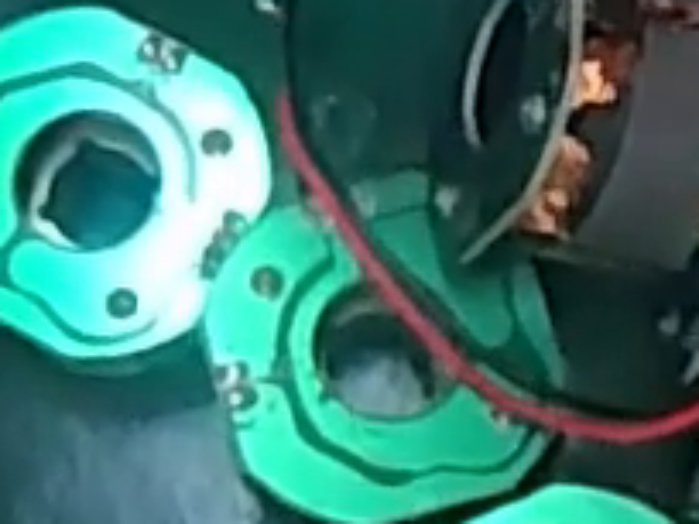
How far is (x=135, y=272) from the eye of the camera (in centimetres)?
17.6

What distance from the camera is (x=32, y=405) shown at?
0.643 feet

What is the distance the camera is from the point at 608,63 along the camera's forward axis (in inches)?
6.18

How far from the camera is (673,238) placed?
162 mm

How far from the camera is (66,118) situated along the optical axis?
0.591 ft

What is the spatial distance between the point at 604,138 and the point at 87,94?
5.0 cm

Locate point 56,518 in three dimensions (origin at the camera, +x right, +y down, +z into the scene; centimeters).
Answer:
(-2.9, 2.5, 19.2)

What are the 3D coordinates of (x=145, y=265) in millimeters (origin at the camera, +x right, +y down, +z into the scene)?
(-18, 0, 177)

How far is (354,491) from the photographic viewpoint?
0.17 metres

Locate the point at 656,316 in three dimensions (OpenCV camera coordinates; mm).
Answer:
(29, 5, 184)

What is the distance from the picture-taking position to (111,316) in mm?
175

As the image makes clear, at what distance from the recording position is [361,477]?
0.17 metres

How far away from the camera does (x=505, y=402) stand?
17.1 cm
